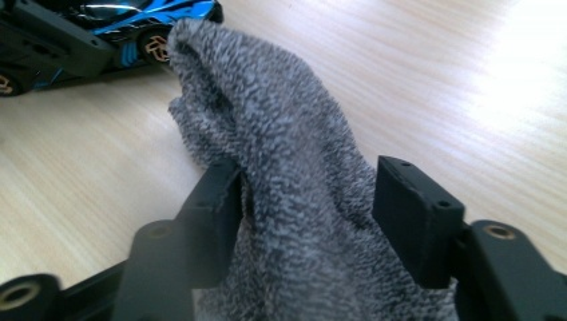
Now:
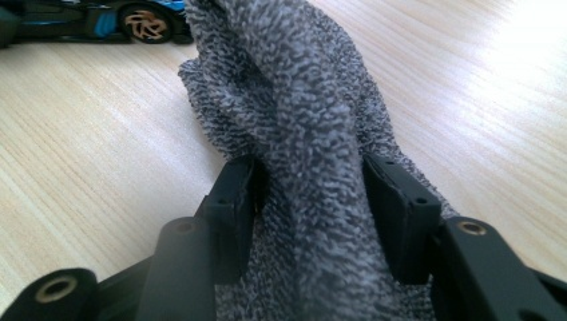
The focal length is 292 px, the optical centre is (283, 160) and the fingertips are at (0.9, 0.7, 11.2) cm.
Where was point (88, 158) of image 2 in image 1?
[97, 184]
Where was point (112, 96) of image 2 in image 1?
[117, 131]
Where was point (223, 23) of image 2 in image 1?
[199, 62]
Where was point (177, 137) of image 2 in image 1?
[171, 161]
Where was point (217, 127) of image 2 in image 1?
[199, 148]
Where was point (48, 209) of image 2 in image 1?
[65, 228]
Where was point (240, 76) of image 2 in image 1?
[215, 104]
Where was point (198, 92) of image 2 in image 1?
[184, 122]
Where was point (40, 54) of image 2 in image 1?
[60, 99]
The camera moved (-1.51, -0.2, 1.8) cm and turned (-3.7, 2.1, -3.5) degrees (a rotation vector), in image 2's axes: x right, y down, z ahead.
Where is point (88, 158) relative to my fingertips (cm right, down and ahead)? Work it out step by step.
In image 1: (97, 184)
Lens distortion: small
Corrected for the turn = (97, 184) rotated by (3.7, -2.1, 3.5) degrees = (81, 153)
Parallax in x = 81 - 88 = -7 px, too small to triangulate
Depth by eye: about 11.7 cm
Right of the camera = (x - centre x) * depth / focal length = (88 - 283) * 11.7 / 292 = -7.8 cm
Down from the camera = (y - centre y) * depth / focal length = (158 - 160) * 11.7 / 292 = -0.1 cm
Offset = (right, down, depth) - fingertips = (-7.8, -0.1, 11.7) - (0.9, 0.7, 11.2) = (-8.7, -0.8, 0.5) cm
Between the fingers? no
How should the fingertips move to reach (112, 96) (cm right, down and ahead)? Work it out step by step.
In image 1: (117, 131)
Lens distortion: small
Corrected for the turn = (117, 131) rotated by (3.7, -2.1, 3.5) degrees = (104, 100)
Parallax in x = 104 - 112 = -8 px, too small to triangulate
Depth by eye: about 13.1 cm
Right of the camera = (x - centre x) * depth / focal length = (112 - 283) * 13.1 / 292 = -7.7 cm
Down from the camera = (y - centre y) * depth / focal length = (96 - 160) * 13.1 / 292 = -2.9 cm
Offset = (right, down, depth) - fingertips = (-7.7, -2.9, 13.1) - (0.9, 0.7, 11.2) = (-8.6, -3.6, 1.9) cm
Between the fingers? no
